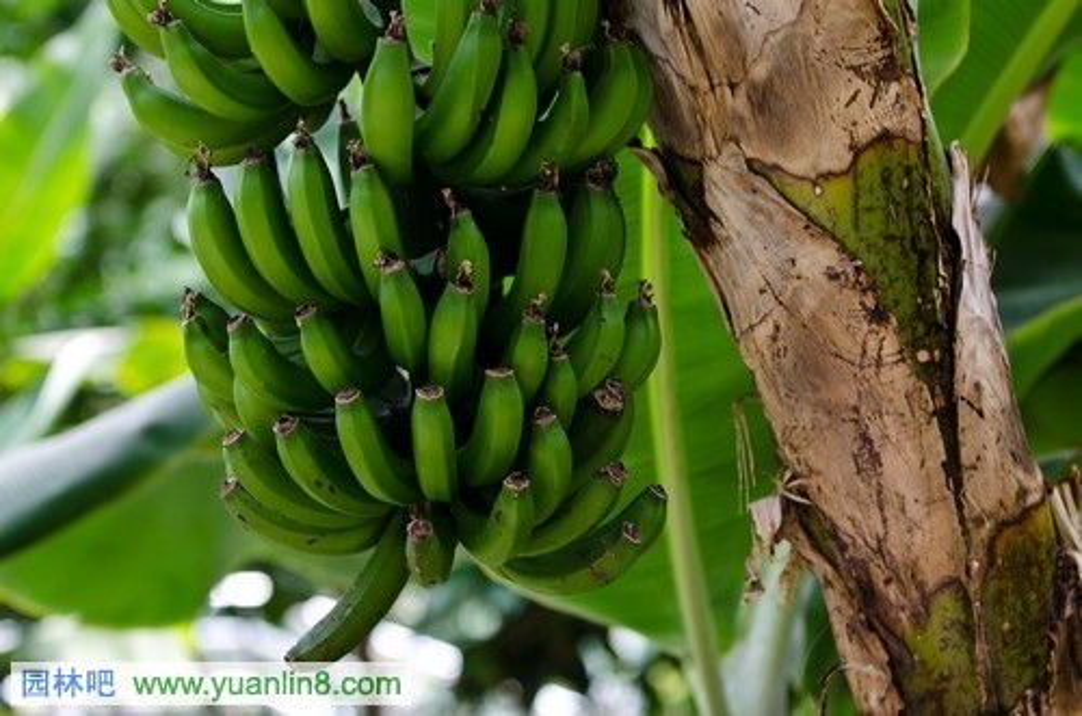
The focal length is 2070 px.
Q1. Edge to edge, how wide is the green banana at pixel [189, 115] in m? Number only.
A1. 0.04

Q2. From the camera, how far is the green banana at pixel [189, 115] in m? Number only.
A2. 1.60

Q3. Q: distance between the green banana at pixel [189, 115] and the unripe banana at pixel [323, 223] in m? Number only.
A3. 0.15

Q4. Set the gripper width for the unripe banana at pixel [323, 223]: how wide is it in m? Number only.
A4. 0.03

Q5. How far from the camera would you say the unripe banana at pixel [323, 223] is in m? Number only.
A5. 1.55

